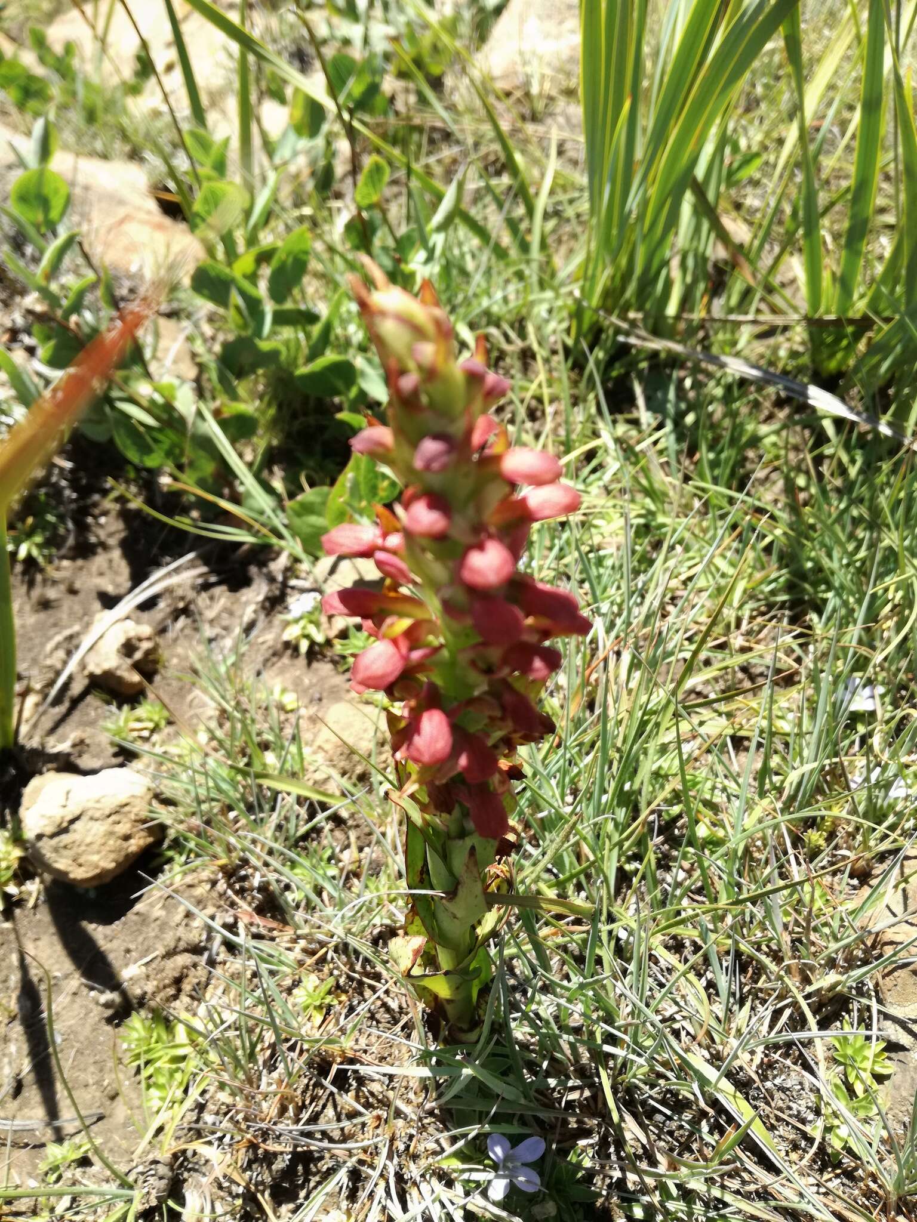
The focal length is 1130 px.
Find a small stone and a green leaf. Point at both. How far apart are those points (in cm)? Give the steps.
Small stone: pixel (87, 824), depth ≈ 43.3 cm
Green leaf: pixel (461, 907), depth ≈ 30.7 cm
Difference in the image plane ≈ 14.2 cm
Depth difference = 43.3 − 30.7 = 12.6 cm
Straight-line distance = √(difference in the image plane² + depth difference²) = √(14.2² + 12.6²) = 19.0 cm
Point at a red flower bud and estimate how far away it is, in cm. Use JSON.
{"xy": [372, 604], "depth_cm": 27.7}
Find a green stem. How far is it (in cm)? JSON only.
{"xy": [460, 996], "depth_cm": 34.3}
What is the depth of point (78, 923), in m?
0.441
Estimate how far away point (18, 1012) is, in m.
0.420
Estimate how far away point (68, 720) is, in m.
0.493
